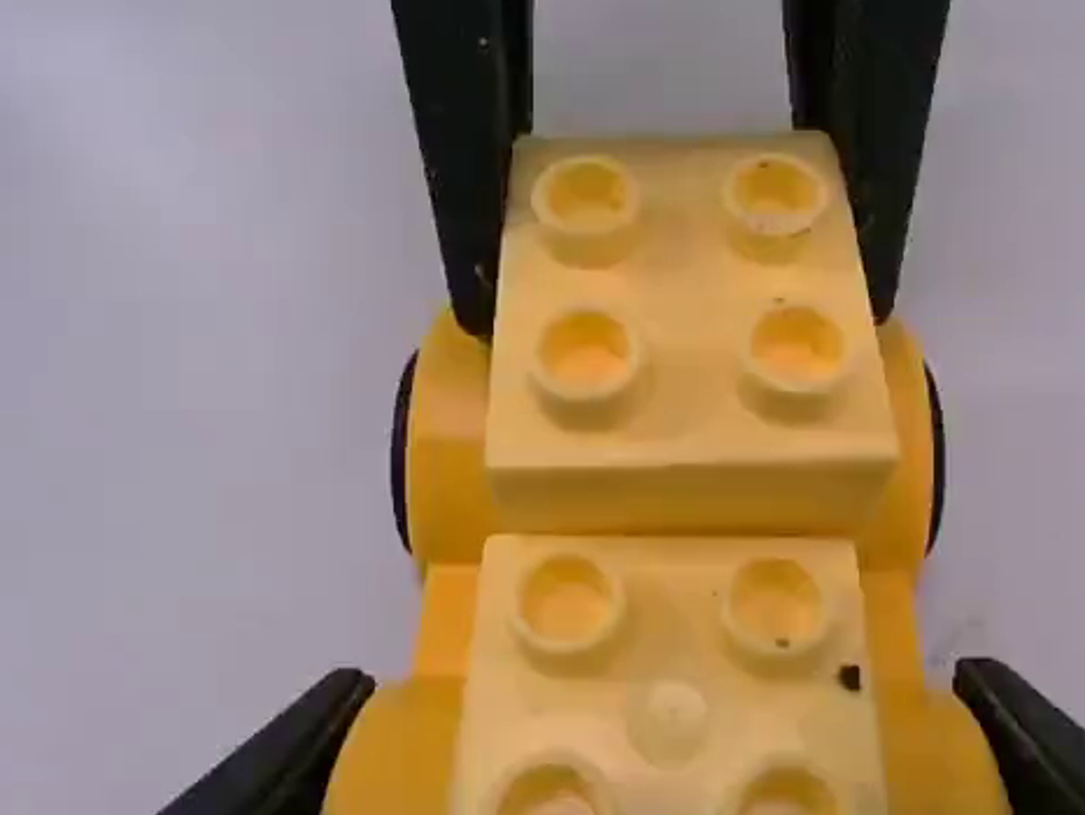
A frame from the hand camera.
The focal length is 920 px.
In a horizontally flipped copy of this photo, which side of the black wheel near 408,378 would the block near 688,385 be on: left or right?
left
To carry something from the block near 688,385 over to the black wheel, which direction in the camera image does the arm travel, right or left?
left
